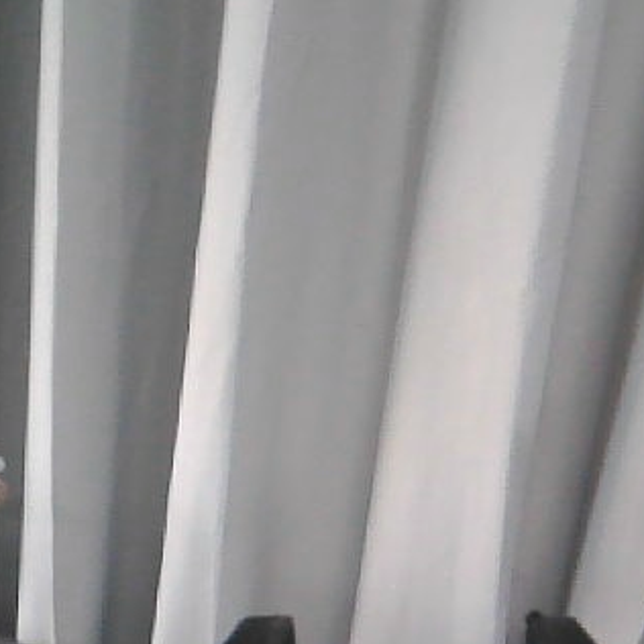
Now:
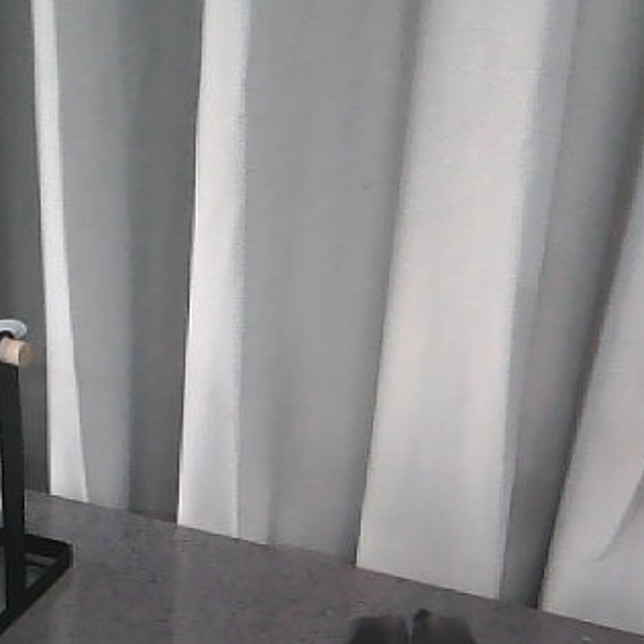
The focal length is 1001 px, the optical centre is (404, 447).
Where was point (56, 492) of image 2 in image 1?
[22, 639]
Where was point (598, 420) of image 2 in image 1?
[596, 575]
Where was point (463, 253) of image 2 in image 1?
[459, 400]
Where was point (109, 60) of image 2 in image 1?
[108, 201]
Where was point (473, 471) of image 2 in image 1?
[465, 625]
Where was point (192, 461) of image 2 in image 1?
[169, 606]
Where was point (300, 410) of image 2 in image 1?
[285, 555]
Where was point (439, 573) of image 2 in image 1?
out of view
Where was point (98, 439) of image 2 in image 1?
[72, 580]
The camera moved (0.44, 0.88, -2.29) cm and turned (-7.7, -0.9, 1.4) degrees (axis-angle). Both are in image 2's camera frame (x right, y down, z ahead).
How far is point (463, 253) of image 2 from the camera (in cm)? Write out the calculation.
In image 1: (459, 400)
Lens distortion: small
Without the rotation = (459, 400) rotated by (7.7, 0.9, -1.4) degrees = (473, 262)
Shift in x = 473 - 463 = 10 px
Pixels from centre = 473 - 404 = 69 px
Depth = (focal length * move right - pixels from centre * move ahead) / shift = (1001 * 0.44 - 69 * (-2.29)) / 10 = (440.44 - (-158.01)) / 10 = 598.45 / 10 = 59.8 cm
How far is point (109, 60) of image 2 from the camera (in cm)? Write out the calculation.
In image 1: (108, 201)
Lens distortion: small
Without the rotation = (108, 201) rotated by (7.7, 0.9, -1.4) degrees = (105, 62)
Shift in x = 105 - 109 = -4 px, too small to triangulate
Depth by eye ~ 63.3 cm
